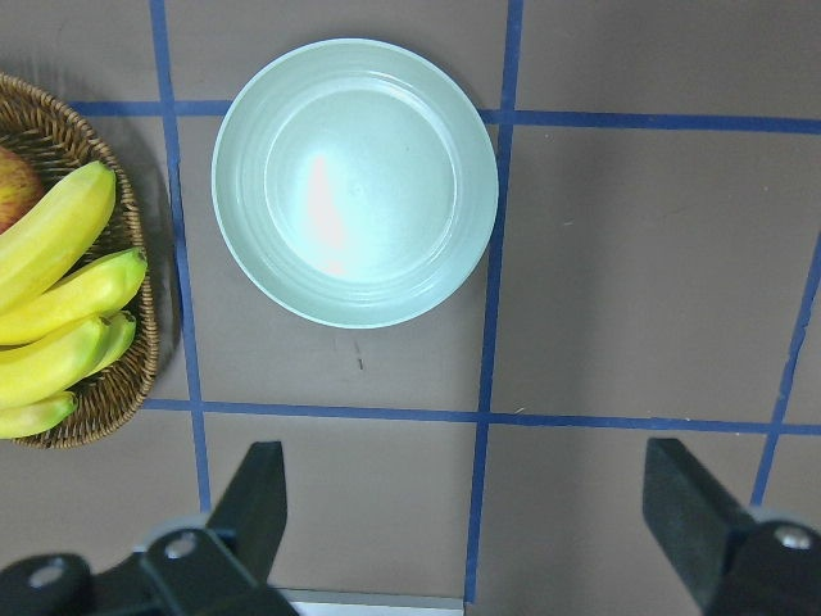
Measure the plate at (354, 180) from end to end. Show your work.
Actual size ≈ 19.5 cm
Opposite edges: (354, 39), (354, 327)
Size in pixels = 327 - 39 = 288 px
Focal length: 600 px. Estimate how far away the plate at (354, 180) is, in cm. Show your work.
Distance from the camera = focal length × actual size / size in pixels = 600 × 19.5 / 288 = 40.6 cm
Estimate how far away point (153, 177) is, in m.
0.437
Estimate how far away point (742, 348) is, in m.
0.466
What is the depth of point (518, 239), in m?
0.443
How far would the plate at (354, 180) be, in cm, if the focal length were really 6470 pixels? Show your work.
Distance from the camera = focal length × actual size / size in pixels = 6470 × 19.5 / 288 = 438.1 cm
